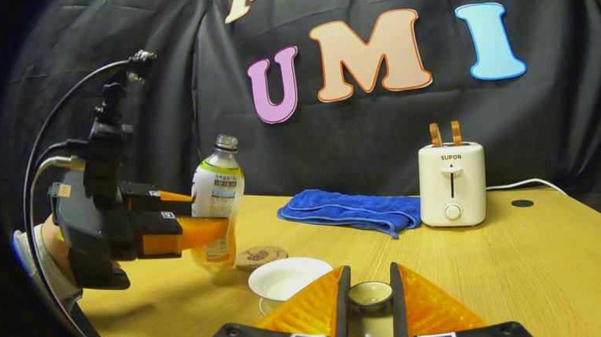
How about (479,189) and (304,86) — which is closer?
(479,189)

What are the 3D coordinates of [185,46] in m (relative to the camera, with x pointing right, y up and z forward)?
(-0.738, 0.766, 1.190)

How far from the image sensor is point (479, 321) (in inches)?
2.36

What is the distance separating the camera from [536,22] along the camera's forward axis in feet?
1.108

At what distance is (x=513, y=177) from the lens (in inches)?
18.91

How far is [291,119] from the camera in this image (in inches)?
36.19

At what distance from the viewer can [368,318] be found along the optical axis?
10.1 centimetres

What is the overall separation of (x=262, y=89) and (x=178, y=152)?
574 millimetres

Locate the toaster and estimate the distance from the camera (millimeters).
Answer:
(451, 183), 366 millimeters

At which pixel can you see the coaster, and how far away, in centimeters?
[259, 258], 38.2 centimeters

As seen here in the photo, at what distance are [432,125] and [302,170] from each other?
0.534 meters

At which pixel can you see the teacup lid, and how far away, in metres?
(370, 294), 0.115 metres

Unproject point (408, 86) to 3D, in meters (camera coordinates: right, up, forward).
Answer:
(0.312, 0.286, 0.663)

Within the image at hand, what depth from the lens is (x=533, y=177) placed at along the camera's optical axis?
0.437 metres

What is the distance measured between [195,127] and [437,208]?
3.968 feet

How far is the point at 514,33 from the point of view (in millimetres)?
404

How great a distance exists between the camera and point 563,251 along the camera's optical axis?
17.3cm

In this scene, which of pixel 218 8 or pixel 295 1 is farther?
pixel 218 8

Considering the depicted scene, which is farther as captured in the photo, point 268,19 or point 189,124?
point 189,124

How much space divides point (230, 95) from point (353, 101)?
611 mm
